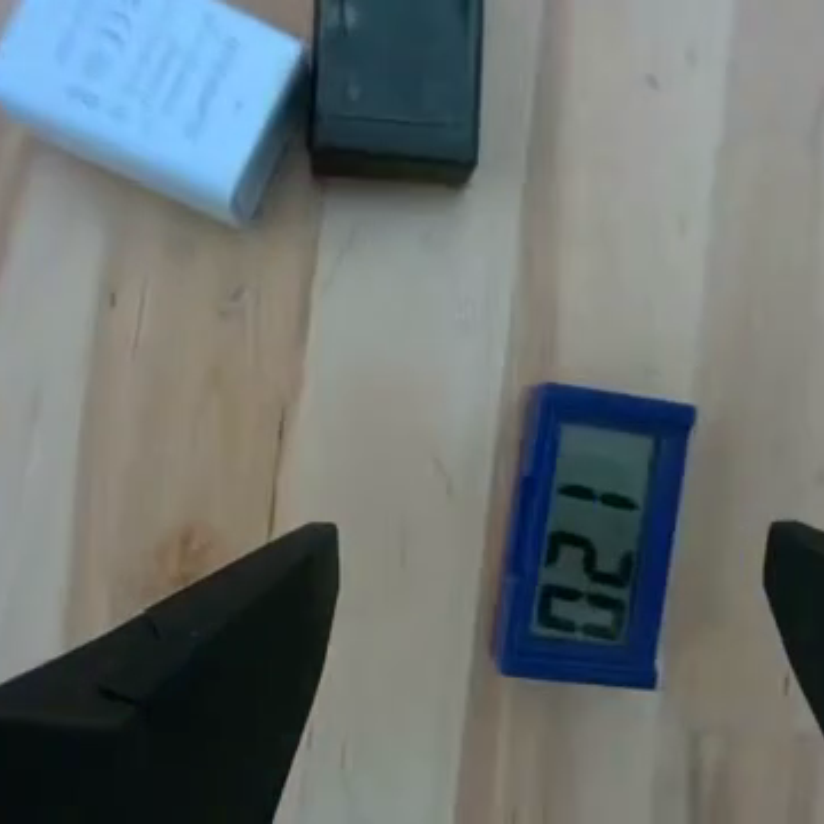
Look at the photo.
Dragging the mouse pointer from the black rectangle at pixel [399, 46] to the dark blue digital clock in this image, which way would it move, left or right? Right
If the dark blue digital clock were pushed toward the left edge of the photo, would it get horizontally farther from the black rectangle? No
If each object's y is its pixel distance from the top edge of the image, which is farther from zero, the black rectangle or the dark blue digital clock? The dark blue digital clock
